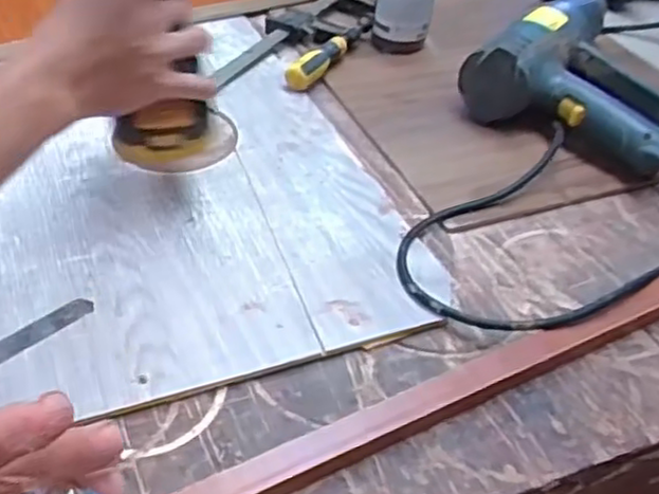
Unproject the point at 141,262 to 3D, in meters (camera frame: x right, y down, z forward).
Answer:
(-0.144, 0.012, 0.560)

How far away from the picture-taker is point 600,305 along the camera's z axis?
0.559 meters

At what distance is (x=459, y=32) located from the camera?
37.03 inches

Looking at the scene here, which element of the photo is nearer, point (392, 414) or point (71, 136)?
point (392, 414)

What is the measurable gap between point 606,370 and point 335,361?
0.187 meters

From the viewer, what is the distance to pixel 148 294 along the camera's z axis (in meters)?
0.536

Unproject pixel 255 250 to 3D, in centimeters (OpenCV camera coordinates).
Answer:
(-5.9, 0.2, 58.4)

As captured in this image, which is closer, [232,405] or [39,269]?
[232,405]

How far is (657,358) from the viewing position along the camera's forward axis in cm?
55.4

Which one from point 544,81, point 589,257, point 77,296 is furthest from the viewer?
point 544,81

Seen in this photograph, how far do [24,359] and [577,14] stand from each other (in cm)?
63.0

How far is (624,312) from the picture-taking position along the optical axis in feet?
1.767

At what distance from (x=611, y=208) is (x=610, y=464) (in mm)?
257

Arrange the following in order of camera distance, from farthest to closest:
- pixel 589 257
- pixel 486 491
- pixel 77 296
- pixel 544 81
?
pixel 544 81 → pixel 589 257 → pixel 77 296 → pixel 486 491

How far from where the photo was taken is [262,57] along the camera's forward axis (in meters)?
0.800

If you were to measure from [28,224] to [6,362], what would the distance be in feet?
0.451

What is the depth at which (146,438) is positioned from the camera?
0.462 meters

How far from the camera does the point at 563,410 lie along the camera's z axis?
50.9 centimetres

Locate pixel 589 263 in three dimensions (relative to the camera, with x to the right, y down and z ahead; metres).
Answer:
(0.204, 0.013, 0.617)

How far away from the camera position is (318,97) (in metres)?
0.768

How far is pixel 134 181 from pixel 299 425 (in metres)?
0.273

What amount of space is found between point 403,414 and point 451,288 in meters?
0.136

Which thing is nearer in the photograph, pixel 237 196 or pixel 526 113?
pixel 237 196
